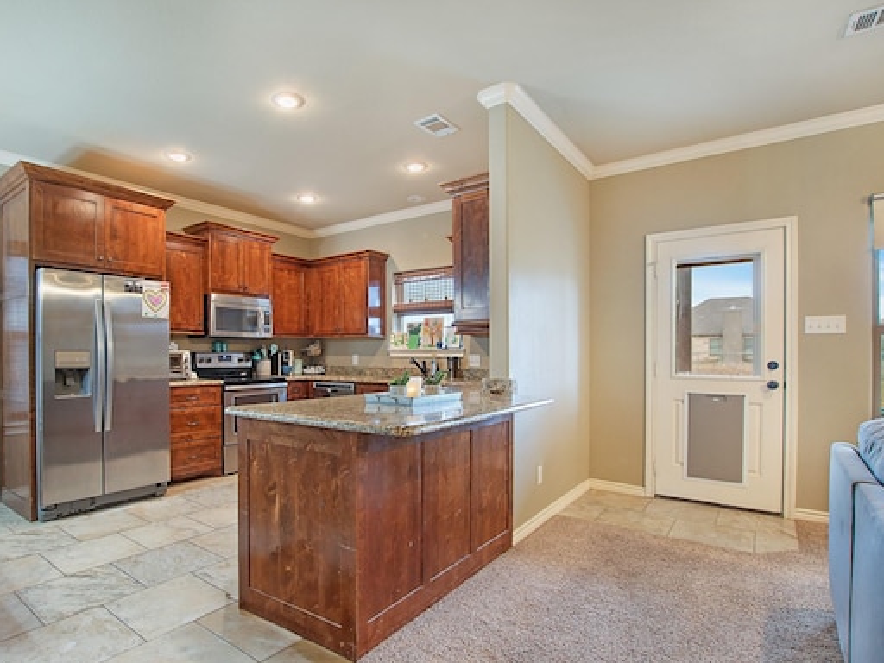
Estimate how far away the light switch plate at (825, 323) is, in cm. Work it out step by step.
Opposite edges: (803, 325), (846, 324)
Physical span ≈ 29.9 cm
Span in the image = sqrt((846 - 803)^2 + (325 - 324)^2) = 43 px
Focal length ≈ 500 px
Depth = focal length * physical span / span in the image = 500 * 29.9 / 43 = 347.7 cm
